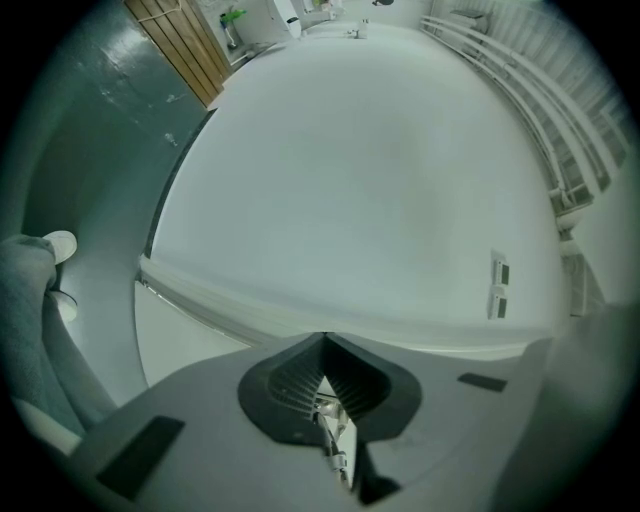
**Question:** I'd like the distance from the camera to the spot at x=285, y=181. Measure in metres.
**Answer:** 0.430

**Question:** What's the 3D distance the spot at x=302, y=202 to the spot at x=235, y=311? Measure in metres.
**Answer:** 0.367

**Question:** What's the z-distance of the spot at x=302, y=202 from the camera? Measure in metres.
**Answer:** 0.416

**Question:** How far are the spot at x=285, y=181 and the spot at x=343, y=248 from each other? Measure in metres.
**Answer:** 0.274

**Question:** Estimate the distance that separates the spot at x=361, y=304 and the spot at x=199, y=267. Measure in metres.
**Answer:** 0.531

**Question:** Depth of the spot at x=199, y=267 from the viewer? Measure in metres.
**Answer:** 0.435

